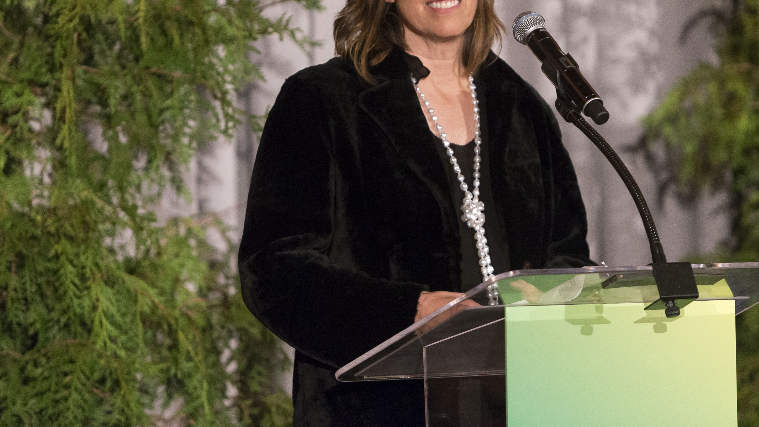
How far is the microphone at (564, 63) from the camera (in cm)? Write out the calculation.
Opposite edges: (520, 14), (601, 124)
Actual span parallel to the image plane ≈ 18.0 cm
Span in the image = √((601 - 520)² + (124 - 14)²) = 137 px
Focal length ≈ 4710 px
Distance = focal length × actual span / span in the image = 4710 × 18.0 / 137 = 618.8 cm
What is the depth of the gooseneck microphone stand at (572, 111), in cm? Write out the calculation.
Opposite edges: (526, 11), (684, 298)
Actual span parallel to the image plane ≈ 42.7 cm
Span in the image = √((684 - 526)² + (298 - 11)²) = 328 px
Distance = focal length × actual span / span in the image = 4710 × 42.7 / 328 = 613.2 cm
